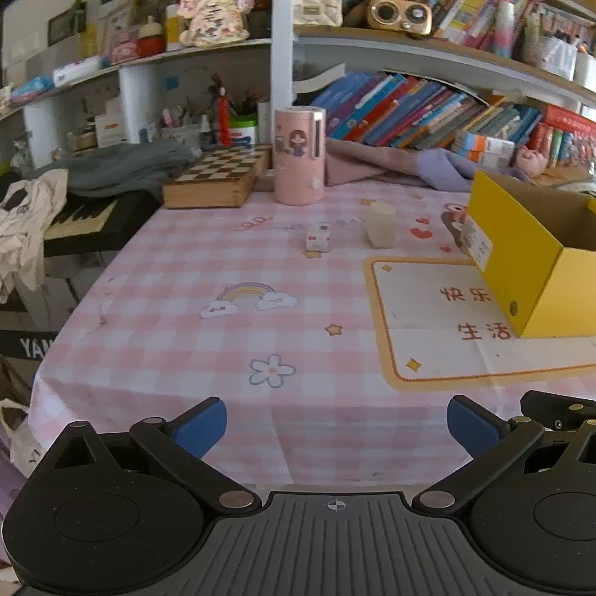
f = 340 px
Which direction should a lid resting on the whitish translucent block at 381,225 be shifted in the image to cover the printed label at 477,242 instead, right or left? Answer in JSON. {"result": "right"}
From the camera's view, does putting your hand on the left side of the printed label at 477,242 and pushing move the printed label at 477,242 toward the whitish translucent block at 381,225? Answer in JSON. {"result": "no"}
